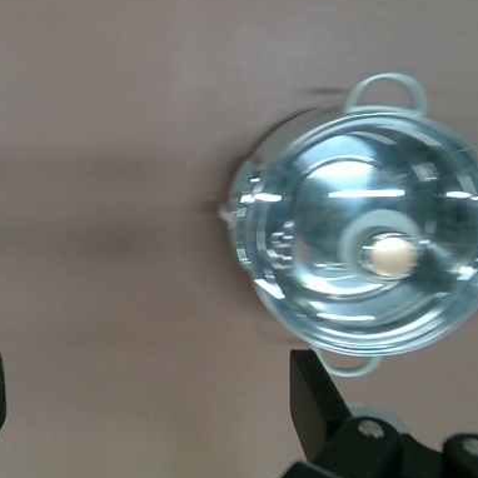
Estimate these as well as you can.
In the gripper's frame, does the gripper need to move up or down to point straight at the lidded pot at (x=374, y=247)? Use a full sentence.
For pointing at the lidded pot at (x=374, y=247), the required vertical shift in the gripper's frame is down.
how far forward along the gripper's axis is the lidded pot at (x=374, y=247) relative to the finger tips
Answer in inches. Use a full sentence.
In the pointing direction, the distance still to close between the jaws and the lidded pot at (x=374, y=247) is 9.7 inches.
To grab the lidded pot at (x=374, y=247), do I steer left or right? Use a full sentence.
The side of the gripper that the lidded pot at (x=374, y=247) is on is the right.
